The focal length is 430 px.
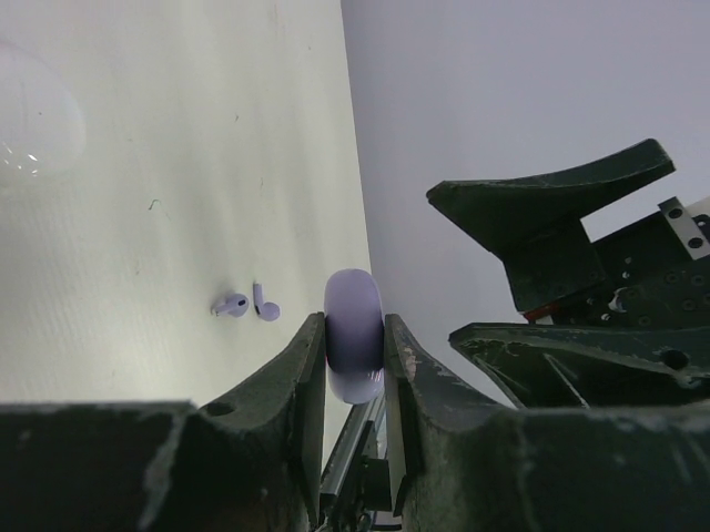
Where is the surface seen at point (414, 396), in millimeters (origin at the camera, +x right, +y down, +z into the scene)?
(10, 24, 79)

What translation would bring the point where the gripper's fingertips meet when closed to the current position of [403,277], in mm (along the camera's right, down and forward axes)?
(79, 4, 654)

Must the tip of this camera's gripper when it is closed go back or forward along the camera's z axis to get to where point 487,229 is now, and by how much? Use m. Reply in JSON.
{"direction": "forward", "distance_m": 0.090}

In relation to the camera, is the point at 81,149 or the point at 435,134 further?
the point at 435,134

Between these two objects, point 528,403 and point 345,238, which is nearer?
point 528,403

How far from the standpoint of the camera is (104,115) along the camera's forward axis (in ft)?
0.673

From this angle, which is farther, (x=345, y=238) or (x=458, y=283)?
(x=458, y=283)

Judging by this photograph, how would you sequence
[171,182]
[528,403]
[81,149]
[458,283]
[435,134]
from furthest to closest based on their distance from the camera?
[458,283], [435,134], [171,182], [528,403], [81,149]

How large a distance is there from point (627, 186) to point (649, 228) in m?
0.027

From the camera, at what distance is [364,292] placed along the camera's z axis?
0.146m

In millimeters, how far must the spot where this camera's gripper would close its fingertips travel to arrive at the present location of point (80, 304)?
126

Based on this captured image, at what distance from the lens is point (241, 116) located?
0.337 m

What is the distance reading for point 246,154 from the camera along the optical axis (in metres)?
0.341

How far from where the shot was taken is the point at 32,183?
15.5 centimetres

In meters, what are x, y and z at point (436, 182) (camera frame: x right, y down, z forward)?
(0.128, -0.143, 0.745)

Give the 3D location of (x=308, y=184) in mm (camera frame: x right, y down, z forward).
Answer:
(-58, -88, 475)

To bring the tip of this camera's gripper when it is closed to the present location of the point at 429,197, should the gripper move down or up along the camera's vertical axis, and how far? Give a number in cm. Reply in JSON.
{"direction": "up", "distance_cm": 5.3}

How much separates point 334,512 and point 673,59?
76.3 centimetres

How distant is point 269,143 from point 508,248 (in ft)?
0.766

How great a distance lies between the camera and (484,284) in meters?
0.774

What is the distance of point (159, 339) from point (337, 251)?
346mm

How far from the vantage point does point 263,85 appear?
378mm

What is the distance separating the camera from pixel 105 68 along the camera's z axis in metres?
0.208

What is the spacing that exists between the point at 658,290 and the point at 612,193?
0.055 metres

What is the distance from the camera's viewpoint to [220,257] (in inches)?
11.65

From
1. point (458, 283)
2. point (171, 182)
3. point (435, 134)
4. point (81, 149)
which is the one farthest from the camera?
point (458, 283)
